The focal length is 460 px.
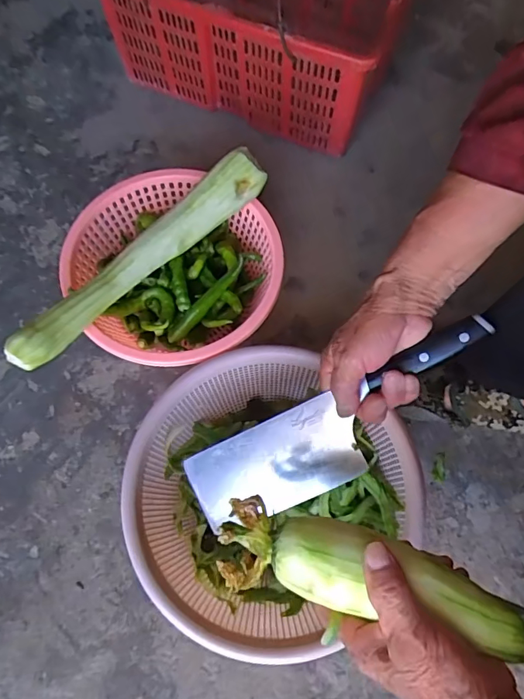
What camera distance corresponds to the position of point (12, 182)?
66.5 cm

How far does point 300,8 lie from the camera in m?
0.726

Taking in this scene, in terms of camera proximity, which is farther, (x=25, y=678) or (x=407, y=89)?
(x=407, y=89)

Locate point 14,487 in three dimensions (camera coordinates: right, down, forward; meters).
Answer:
(-0.275, 0.154, 0.511)

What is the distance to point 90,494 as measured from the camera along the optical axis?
51.0cm

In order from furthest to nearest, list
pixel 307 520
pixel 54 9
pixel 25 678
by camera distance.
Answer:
pixel 54 9 → pixel 25 678 → pixel 307 520

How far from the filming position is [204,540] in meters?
0.459

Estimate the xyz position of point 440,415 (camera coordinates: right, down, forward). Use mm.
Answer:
(196, 73, 505)

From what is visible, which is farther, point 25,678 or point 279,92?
point 279,92

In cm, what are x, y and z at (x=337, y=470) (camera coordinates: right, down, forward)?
(6.7, 10.7, 40.6)

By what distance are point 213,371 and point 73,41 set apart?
66.9 cm

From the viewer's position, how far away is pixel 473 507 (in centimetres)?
51.1

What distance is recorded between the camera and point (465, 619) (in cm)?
27.9

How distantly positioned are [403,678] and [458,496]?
0.289 metres

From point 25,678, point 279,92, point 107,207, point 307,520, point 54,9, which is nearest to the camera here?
point 307,520

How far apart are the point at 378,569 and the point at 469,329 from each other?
19.4 centimetres

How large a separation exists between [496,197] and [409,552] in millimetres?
252

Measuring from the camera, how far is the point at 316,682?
45.4cm

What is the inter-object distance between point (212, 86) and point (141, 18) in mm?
121

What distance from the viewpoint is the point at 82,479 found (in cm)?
51.6

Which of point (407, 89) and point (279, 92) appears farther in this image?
point (407, 89)

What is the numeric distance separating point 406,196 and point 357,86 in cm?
17.1

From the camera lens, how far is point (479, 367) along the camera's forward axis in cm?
40.5
